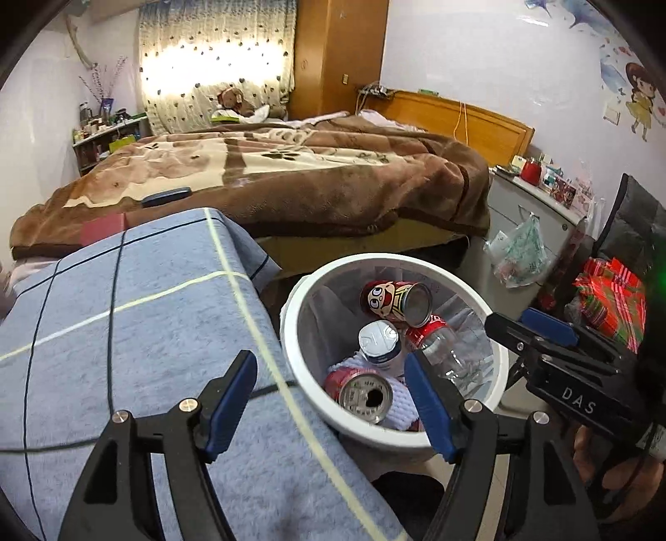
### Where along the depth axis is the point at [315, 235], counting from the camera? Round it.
64 centimetres

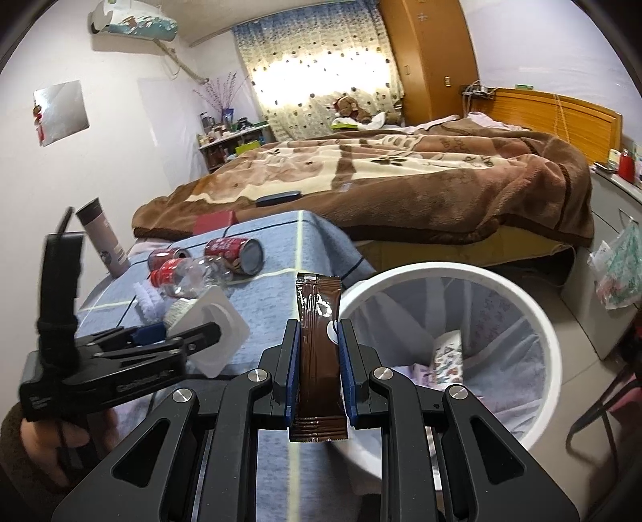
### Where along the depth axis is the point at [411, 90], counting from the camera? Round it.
173 centimetres

